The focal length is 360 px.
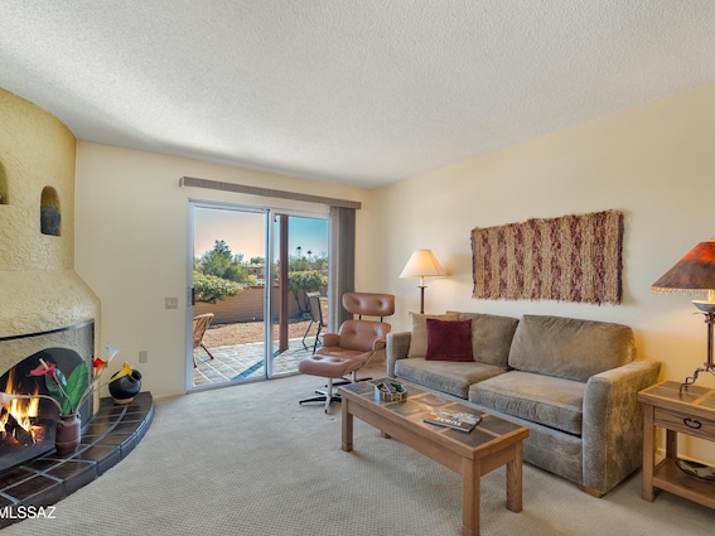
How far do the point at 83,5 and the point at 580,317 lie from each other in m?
3.74

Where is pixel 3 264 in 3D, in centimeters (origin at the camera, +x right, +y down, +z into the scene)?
(-230, -3, 231)

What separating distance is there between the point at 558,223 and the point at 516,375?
52.6 inches

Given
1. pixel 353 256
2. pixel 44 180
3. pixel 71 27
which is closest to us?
pixel 71 27

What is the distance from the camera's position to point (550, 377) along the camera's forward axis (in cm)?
280

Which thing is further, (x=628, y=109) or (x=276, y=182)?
(x=276, y=182)

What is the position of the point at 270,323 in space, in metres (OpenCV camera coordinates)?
(-1.04, 0.66, 4.33)

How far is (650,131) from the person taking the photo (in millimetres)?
2667

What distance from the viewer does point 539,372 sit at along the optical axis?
9.57 feet

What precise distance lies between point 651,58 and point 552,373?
2.13 m

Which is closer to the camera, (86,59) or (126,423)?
(86,59)

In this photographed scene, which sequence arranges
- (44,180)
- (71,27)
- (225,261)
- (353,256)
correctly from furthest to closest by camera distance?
(353,256) > (225,261) > (44,180) > (71,27)

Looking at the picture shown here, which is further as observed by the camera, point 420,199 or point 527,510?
point 420,199

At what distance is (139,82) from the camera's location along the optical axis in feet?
7.57

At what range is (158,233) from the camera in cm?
364

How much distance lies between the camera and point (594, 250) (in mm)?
2932

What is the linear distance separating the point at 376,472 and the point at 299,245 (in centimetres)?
295

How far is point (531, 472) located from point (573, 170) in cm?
235

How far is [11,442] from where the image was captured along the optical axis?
7.29ft

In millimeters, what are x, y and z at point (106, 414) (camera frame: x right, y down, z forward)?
(-2035, 1184, 2904)

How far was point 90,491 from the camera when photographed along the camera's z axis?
6.75ft

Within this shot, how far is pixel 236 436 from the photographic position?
2.79m

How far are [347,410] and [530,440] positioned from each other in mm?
1216
